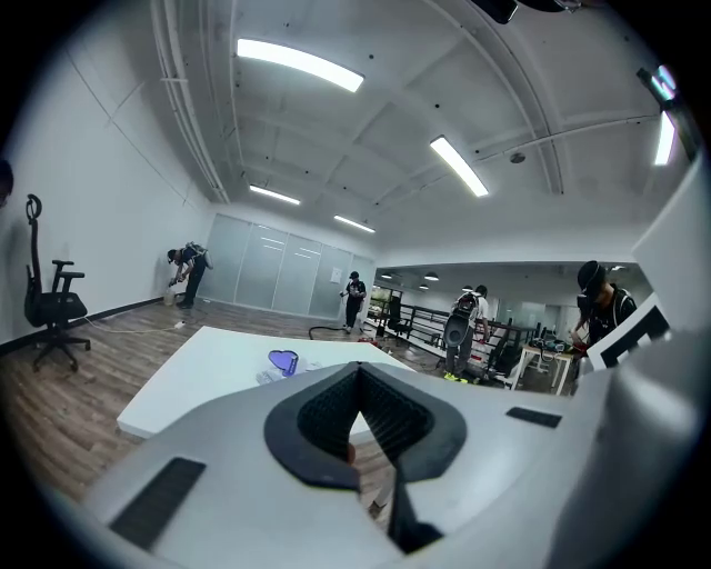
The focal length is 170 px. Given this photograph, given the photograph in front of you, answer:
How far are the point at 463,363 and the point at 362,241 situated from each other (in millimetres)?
4507

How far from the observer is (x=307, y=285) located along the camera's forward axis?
4684mm

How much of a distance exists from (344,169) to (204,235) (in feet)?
12.71

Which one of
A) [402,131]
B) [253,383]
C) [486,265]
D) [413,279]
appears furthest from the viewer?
[413,279]

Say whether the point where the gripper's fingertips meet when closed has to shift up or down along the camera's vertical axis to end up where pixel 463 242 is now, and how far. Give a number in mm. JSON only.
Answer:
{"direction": "up", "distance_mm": 866}

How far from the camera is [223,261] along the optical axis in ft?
12.11

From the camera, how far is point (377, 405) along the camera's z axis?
8.4 cm

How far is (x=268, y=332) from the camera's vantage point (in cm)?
266.7

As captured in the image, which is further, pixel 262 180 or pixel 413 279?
pixel 413 279

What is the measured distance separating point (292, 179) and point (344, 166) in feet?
4.41

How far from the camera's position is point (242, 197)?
3.85 metres

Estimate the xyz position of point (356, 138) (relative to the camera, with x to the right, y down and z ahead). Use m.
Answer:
(0.001, -2.547, 2.420)

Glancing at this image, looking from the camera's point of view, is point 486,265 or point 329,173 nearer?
point 486,265

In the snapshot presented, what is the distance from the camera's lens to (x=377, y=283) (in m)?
5.83

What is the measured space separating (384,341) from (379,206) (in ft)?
11.83

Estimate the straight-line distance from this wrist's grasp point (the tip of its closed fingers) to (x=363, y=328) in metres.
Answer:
4.92

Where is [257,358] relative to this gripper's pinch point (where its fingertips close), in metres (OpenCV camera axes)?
(-0.337, 0.199, 0.376)

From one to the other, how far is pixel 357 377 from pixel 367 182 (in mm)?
4332

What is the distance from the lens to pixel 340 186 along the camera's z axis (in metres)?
3.99

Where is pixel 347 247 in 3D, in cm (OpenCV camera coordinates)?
(-28.1, -113.1, 524.7)

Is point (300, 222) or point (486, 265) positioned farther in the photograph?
point (300, 222)

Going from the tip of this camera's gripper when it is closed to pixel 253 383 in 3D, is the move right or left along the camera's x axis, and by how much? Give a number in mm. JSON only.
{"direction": "left", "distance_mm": 270}

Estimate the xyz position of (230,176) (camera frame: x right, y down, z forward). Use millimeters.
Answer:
(-3309, -2821, 3376)

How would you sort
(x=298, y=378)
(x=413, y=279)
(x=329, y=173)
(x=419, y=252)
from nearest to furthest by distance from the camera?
(x=298, y=378), (x=329, y=173), (x=419, y=252), (x=413, y=279)

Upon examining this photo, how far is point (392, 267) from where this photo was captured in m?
5.01

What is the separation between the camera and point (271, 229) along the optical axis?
4.25 meters

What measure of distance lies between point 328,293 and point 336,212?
256.5cm
